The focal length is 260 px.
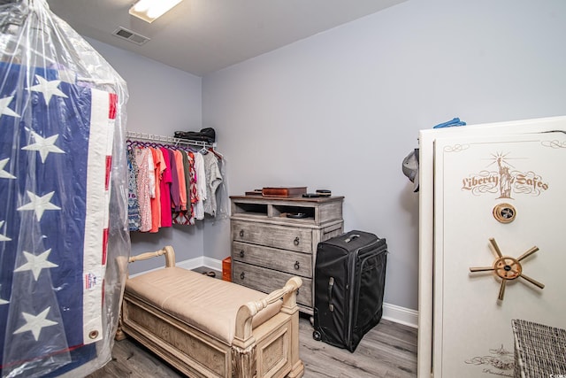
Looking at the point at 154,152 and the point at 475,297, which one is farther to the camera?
the point at 154,152

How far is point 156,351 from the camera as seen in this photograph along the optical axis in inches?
63.8

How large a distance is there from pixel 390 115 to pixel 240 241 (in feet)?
5.84

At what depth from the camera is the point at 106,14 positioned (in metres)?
2.26

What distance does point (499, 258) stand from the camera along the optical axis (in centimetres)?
121

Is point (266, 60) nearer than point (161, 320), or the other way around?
point (161, 320)

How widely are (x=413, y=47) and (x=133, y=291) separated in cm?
273

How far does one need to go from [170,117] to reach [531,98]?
346 centimetres

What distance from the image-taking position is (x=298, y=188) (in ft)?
8.44

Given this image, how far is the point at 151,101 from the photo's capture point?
315 centimetres

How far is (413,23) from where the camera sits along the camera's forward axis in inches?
82.4

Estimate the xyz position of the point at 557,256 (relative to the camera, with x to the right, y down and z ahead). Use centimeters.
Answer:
(117, 29, 112)

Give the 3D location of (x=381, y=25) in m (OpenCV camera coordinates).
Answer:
(0.84, -1.39, 2.23)

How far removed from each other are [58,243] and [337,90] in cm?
240

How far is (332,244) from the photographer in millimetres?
1893

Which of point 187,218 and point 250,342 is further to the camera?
point 187,218

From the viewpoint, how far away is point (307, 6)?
7.14 ft

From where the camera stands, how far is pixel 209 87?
360 cm

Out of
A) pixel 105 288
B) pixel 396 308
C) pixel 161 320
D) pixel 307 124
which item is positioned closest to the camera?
pixel 105 288

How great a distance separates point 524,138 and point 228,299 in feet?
5.52

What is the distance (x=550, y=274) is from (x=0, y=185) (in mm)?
1835

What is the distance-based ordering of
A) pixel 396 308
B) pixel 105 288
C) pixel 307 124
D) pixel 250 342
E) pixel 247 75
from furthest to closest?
pixel 247 75 > pixel 307 124 > pixel 396 308 > pixel 250 342 > pixel 105 288

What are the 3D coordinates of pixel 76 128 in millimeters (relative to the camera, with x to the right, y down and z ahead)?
(-456, -133, 581)
